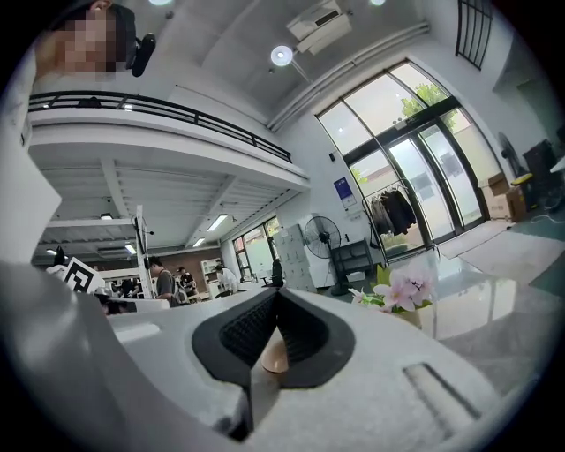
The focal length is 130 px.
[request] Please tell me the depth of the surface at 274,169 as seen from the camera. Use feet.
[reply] It's roughly 8.3 ft from the lens.
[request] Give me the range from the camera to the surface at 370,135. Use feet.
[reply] 8.3 ft.
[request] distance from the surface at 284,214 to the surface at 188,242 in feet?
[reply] My estimate is 13.6 ft.
